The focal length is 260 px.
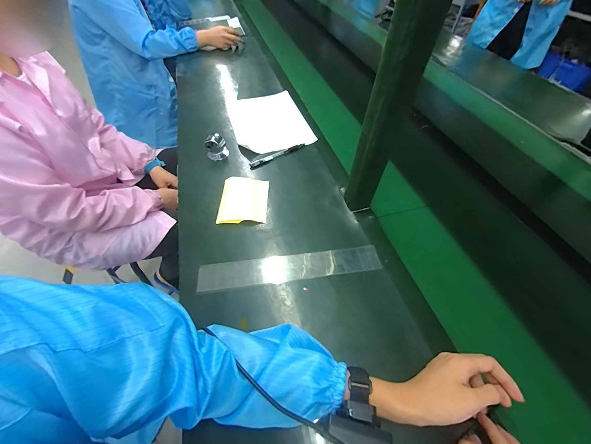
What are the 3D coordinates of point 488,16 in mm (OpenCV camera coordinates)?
(1243, -1322, 1651)

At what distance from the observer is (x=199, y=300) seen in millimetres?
429

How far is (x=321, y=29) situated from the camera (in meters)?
1.830

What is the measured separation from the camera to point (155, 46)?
108.2 centimetres

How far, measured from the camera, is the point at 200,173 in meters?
0.618

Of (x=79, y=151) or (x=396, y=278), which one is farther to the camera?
(x=79, y=151)

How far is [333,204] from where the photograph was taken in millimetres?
550

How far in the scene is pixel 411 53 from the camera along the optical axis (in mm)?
312

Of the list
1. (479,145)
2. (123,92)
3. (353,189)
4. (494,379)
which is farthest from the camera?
(123,92)

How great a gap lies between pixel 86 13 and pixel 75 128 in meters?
0.851

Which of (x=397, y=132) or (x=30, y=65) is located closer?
(x=397, y=132)

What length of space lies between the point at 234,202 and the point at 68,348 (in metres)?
0.387

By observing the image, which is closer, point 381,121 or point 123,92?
point 381,121

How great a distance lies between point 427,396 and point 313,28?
226.0 cm

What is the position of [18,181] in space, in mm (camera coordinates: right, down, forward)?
(-550, -81, 509)

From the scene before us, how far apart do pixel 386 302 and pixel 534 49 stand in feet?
7.124

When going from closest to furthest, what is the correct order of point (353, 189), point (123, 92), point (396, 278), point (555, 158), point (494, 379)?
point (494, 379), point (396, 278), point (353, 189), point (555, 158), point (123, 92)

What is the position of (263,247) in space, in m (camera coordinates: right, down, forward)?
(-0.060, 0.047, 0.487)

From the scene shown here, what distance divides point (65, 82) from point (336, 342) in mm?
918

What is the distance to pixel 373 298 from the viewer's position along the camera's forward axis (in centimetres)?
42.4

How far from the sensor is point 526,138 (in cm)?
83.2

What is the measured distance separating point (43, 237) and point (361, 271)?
2.653 feet

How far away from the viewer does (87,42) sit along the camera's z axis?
3.826 ft
